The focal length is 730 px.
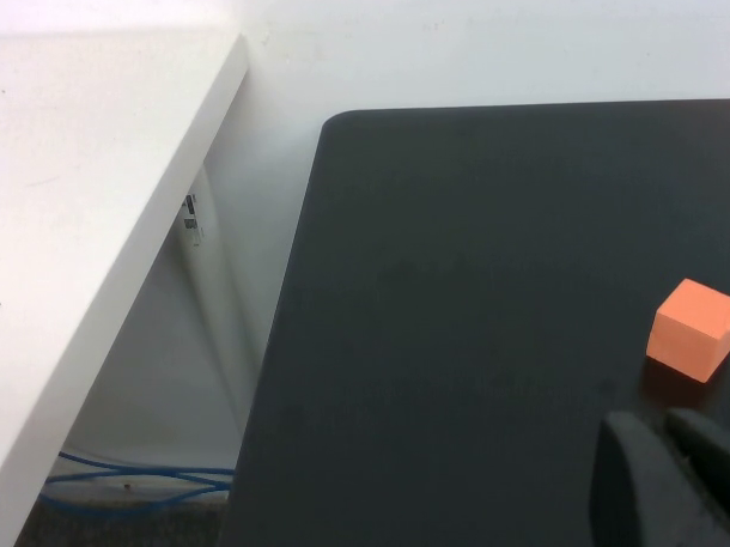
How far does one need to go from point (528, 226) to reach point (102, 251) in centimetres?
26.8

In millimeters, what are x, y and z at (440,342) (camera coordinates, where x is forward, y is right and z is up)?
(415, 43, -40)

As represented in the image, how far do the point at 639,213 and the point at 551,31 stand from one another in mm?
173

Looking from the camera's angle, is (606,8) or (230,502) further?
(606,8)

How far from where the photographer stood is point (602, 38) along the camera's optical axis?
56.8 cm

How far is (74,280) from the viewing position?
1.252ft

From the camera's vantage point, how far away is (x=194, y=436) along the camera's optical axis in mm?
922

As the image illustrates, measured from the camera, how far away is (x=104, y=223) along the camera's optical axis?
416mm

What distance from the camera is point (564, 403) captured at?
1.234 ft

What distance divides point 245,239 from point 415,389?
387mm

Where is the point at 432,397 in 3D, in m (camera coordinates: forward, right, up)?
(0.386, 0.036, -0.066)

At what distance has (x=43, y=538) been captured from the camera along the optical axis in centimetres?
104.0

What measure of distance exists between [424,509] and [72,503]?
89.4 centimetres

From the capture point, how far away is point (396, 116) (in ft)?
2.01

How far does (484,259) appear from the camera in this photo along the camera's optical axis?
46.6cm

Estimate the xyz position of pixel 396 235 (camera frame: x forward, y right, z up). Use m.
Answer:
(0.493, 0.022, 0.026)

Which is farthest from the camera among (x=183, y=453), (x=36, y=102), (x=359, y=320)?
(x=183, y=453)

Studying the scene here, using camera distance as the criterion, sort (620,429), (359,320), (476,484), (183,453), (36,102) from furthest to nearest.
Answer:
(183,453), (36,102), (359,320), (476,484), (620,429)

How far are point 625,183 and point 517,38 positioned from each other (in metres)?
0.15

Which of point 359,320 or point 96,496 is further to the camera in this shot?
point 96,496

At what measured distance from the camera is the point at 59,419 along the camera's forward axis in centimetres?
34.1

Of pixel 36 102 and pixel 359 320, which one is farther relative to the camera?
pixel 36 102

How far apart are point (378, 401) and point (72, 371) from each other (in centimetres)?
15.3
